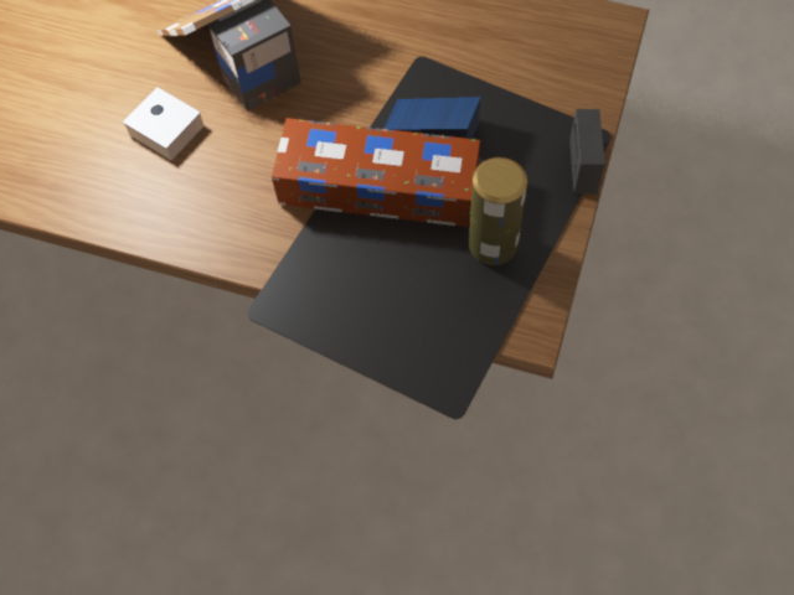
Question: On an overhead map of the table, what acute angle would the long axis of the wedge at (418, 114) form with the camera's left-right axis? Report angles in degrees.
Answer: 21

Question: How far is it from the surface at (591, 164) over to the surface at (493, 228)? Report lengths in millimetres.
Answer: 145

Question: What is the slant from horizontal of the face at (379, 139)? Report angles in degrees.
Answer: 0

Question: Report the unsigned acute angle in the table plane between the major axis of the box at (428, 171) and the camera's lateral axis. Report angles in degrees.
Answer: 9

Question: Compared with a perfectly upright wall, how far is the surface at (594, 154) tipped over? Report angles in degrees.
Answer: 90

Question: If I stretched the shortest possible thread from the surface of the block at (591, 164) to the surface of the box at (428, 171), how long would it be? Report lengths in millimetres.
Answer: 106

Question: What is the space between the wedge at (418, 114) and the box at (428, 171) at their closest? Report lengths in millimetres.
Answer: 18

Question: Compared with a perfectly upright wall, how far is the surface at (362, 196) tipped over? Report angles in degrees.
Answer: 0

